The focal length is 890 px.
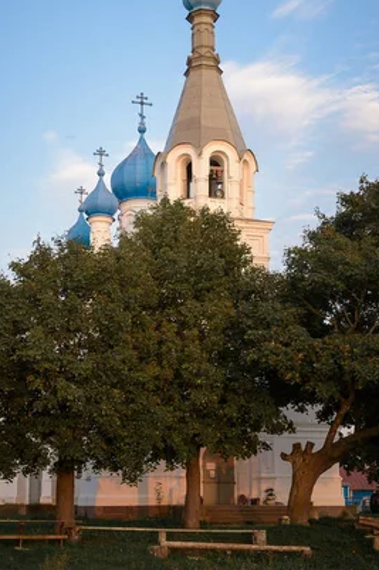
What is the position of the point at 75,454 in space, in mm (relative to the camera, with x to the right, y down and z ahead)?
(-3079, 4580, 24147)

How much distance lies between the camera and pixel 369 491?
64815 millimetres

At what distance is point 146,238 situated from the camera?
29636 millimetres

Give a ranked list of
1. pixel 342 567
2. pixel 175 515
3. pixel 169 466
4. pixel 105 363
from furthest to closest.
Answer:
pixel 175 515 → pixel 169 466 → pixel 105 363 → pixel 342 567

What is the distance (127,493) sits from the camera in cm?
3651

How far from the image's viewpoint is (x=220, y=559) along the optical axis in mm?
19835

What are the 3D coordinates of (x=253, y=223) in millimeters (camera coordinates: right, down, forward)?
(2863, -2741, 40254)

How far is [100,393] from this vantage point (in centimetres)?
2378

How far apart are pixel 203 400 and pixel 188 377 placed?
0.80m

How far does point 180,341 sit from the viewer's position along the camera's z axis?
26795 mm

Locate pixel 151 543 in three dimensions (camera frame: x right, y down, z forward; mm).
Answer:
(-1004, 6757, 23370)

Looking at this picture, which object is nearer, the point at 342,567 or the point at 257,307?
the point at 342,567

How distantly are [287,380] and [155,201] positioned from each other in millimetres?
20876

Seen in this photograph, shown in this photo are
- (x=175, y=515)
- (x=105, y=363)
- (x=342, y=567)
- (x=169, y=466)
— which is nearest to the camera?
(x=342, y=567)

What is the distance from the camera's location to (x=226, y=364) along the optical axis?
90.9ft

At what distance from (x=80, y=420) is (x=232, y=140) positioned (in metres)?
19.6

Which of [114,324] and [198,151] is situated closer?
[114,324]

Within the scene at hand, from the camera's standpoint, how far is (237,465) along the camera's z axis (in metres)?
37.5

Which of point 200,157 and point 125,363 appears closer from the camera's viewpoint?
point 125,363

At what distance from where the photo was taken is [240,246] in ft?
99.3

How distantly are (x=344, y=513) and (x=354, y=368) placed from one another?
51.7 ft

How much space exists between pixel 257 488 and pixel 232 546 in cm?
1699

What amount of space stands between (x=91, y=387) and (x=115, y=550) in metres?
4.40
